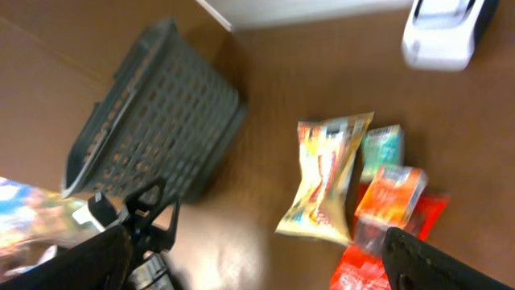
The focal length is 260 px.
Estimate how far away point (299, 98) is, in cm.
59.4
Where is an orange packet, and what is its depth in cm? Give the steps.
Location: (396, 188)
Edges: (379, 222), (405, 167)
Size in pixels = sqrt((405 - 379)^2 + (222 - 167)^2) = 61 px
True size ≈ 7.6 cm
Distance = focal length * true size / size in pixels = 260 * 7.6 / 61 = 32.4 cm
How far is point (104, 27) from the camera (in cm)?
81.0
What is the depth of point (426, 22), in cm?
37.8
